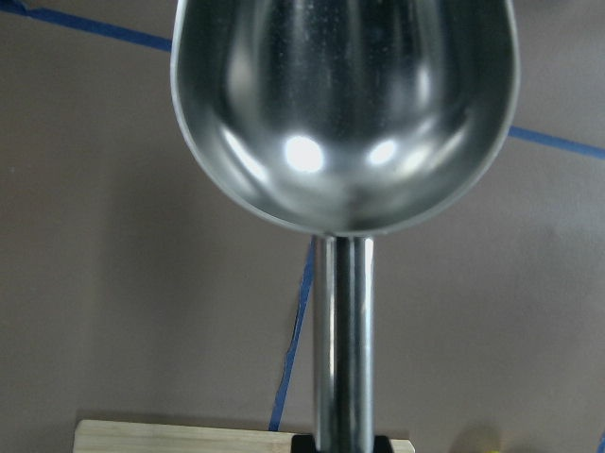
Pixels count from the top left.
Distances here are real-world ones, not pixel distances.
[INFO] Euclidean distance the spot at (553,161) to the spot at (590,51): 0.110 metres
[INFO] depth reading for the spot at (122,289): 0.383 metres
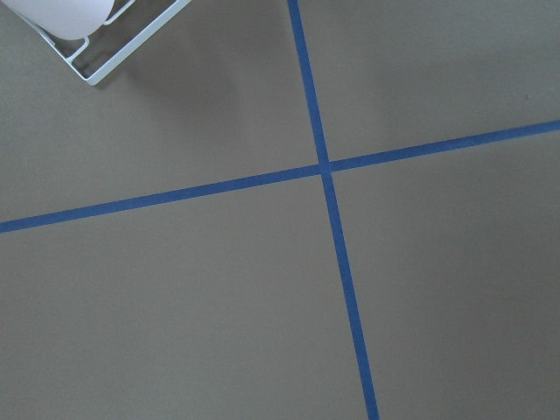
[INFO] Euclidean distance the spot at (41,187) to the spot at (183,125): 0.145 metres
[INFO] depth reading for the spot at (437,98): 0.384 metres
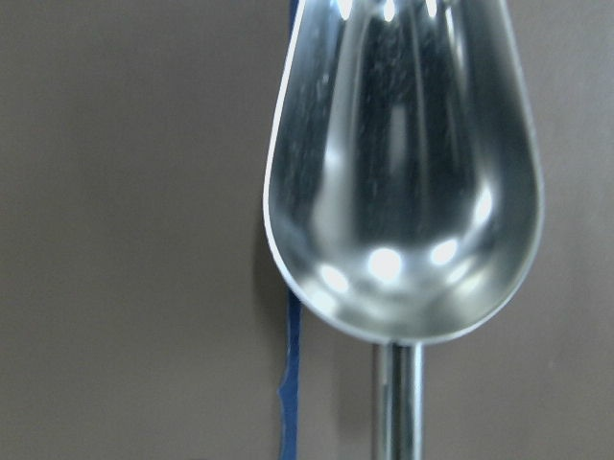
[INFO] Euclidean distance the spot at (193,234) to the spot at (144,278): 0.030 metres
[INFO] depth reading for the spot at (274,355): 0.203 metres
